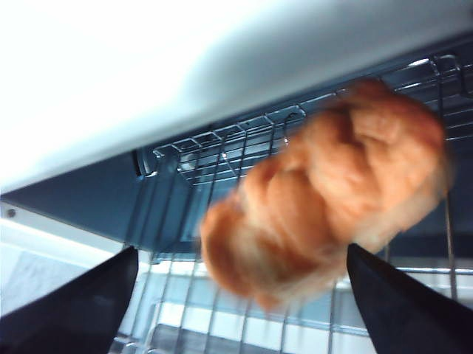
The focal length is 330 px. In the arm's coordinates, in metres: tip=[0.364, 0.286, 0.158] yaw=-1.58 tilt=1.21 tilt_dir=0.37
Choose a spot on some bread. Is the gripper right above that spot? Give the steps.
Bread: pixel (332, 200)
Where the gripper would land: (270, 268)
Gap right in the picture ≈ 0.032 m
Gap up in the picture ≈ 0.017 m
Picture right, in the arm's axes = (cos(yaw), sin(yaw)) = (cos(-1.58), sin(-1.58)) = (-0.009, -1.000)
Picture up, in the arm's axes = (-sin(yaw), cos(yaw)) = (1.000, -0.009)
Move = gap right × picture right + gap up × picture up = 0.032 × (-0.009, -1.000) + 0.017 × (1.000, -0.009) = (0.017, -0.032) m
Goal = tip + move = (0.364, 0.286) + (0.017, -0.032) = (0.381, 0.254) m
Length of the move = √(0.017² + (-0.032)²) = 0.036 m
Lined up (within 0.02 m)? 0.036 ≥ 0.02, so no
